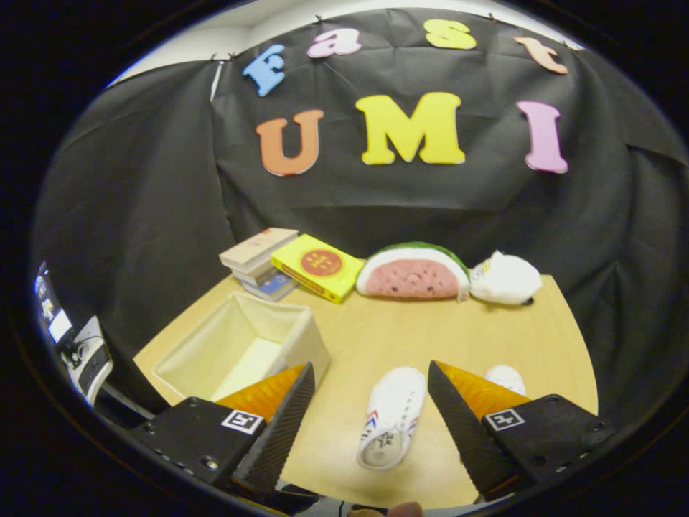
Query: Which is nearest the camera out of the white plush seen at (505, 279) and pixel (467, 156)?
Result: It looks like the white plush seen at (505, 279) is nearer.
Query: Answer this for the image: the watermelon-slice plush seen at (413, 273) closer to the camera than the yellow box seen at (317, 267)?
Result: yes
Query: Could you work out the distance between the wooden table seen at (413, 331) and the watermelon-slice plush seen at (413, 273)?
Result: About 6.3 inches.
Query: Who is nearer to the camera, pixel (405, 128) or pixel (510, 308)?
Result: Should be pixel (510, 308).
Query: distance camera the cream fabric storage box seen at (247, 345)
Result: 18.2 inches.
